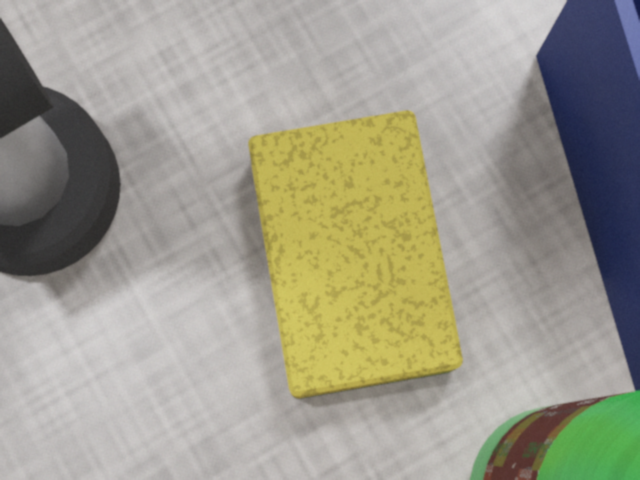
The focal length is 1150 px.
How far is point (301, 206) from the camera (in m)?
0.489
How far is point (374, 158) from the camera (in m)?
0.493
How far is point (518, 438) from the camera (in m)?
0.424
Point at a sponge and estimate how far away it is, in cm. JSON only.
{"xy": [354, 254], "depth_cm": 48.5}
